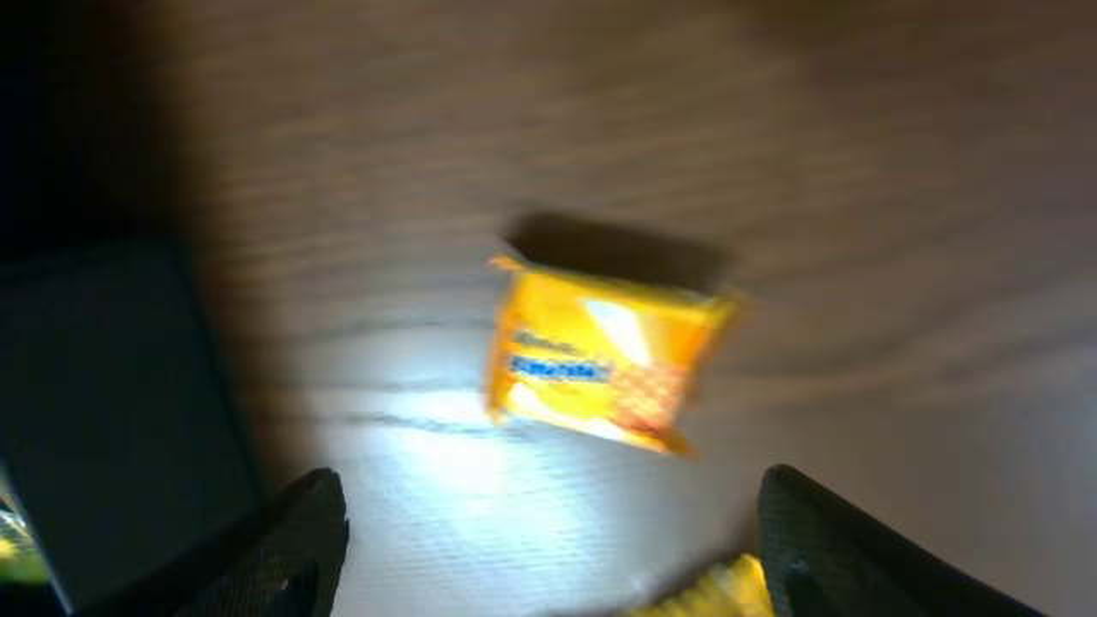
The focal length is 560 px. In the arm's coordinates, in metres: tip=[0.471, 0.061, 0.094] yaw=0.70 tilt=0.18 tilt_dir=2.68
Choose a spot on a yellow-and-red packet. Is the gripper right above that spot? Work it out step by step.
Yellow-and-red packet: at (604, 340)
Where the gripper would land: (563, 352)
Offset right in the picture: about 0.013 m
Offset up in the picture: about 0.005 m
Picture right, in the arm's axes = (cos(yaw), sin(yaw)) = (cos(0.70), sin(0.70)) = (0.765, 0.644)
Picture up, in the arm's axes = (-sin(yaw), cos(yaw)) = (-0.644, 0.765)
Move = offset right * picture right + offset up * picture up = 0.013 * (0.765, 0.644) + 0.005 * (-0.644, 0.765) = (0.007, 0.012) m
Goal = tip + move = (0.471, 0.061) + (0.007, 0.012) = (0.478, 0.073) m
Distance to move = sqrt(0.007^2 + 0.012^2) = 0.014 m
Lined up (within 0.02 m)? 0.014 < 0.02, so yes
